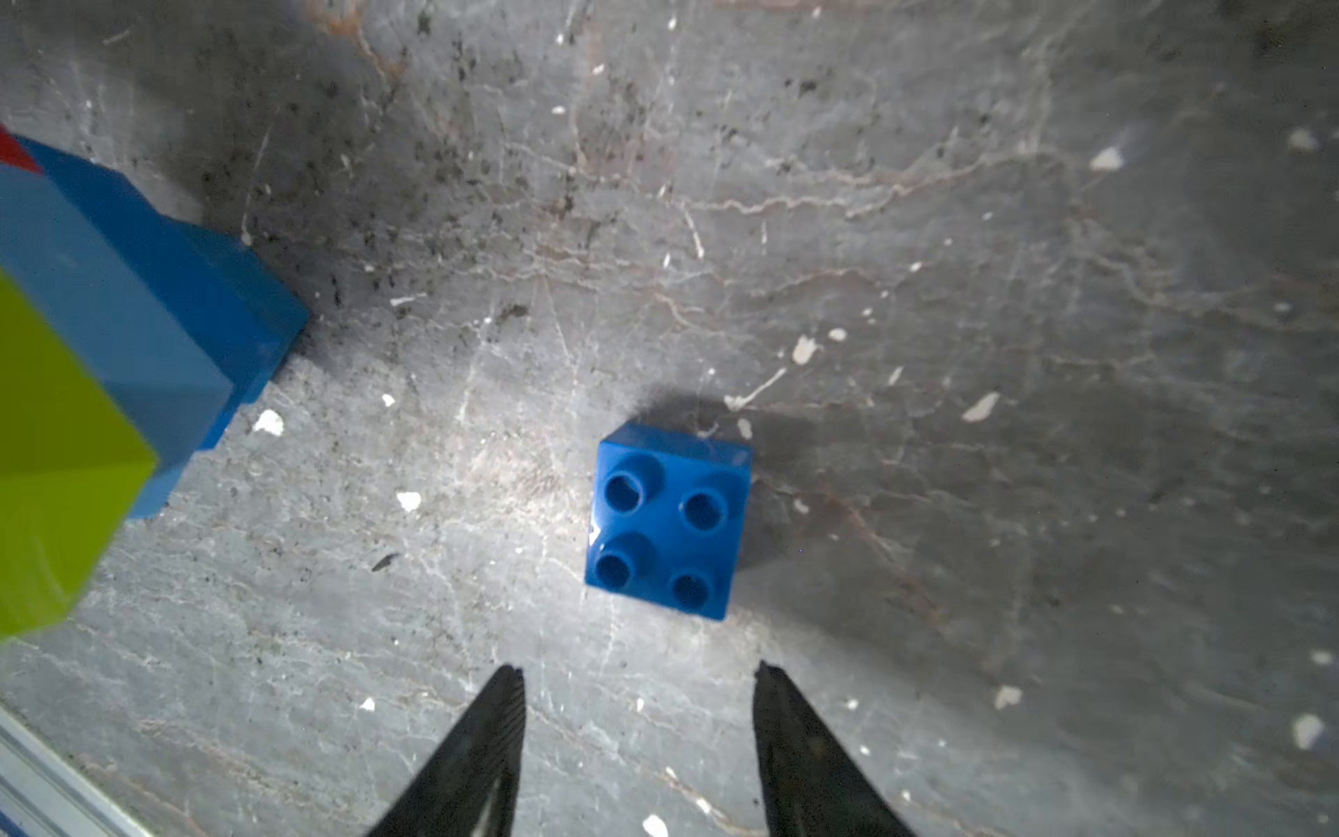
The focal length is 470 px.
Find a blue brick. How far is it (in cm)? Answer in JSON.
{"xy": [671, 480], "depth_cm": 9.4}
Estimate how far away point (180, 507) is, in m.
0.160
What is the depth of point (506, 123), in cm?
11.0
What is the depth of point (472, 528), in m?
0.132
